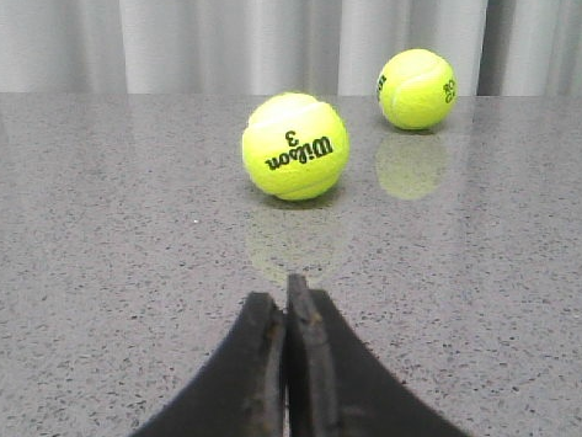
### Quick one: pixel x=400, y=122 or pixel x=286, y=10, which is farther out from the camera?
pixel x=286, y=10

### Estimate how far from the lens pixel x=394, y=144 is.
500 millimeters

### closer one? pixel x=540, y=329 / pixel x=510, y=403
pixel x=510, y=403

### Is pixel x=112, y=361 more than 560 millimeters from where the picture was taken? (Y/N)
N

### Estimate how far pixel x=510, y=403 lies from pixel x=400, y=122 in the physical scene.
333 millimeters

